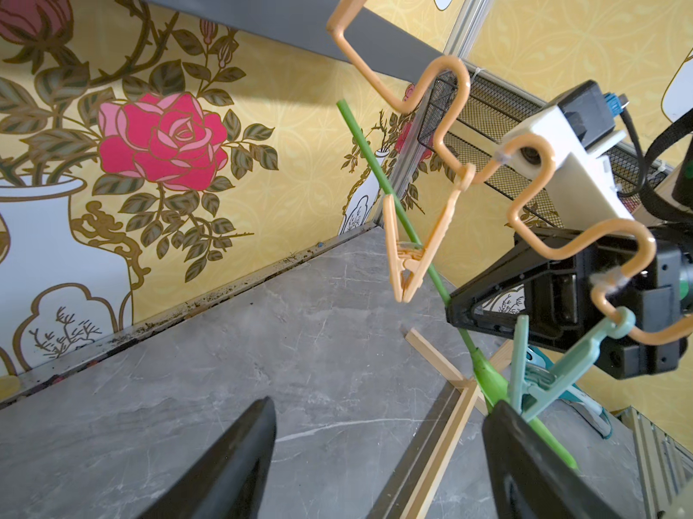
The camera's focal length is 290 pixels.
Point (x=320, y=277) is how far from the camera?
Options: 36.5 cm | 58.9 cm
58.9 cm
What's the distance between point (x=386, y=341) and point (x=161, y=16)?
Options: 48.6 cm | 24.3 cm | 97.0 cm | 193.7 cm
48.6 cm
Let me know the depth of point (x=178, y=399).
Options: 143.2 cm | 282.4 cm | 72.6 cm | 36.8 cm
36.8 cm
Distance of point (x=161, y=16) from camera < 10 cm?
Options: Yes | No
No
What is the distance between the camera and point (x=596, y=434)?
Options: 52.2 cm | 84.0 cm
52.2 cm
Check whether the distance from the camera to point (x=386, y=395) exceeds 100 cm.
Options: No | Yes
No
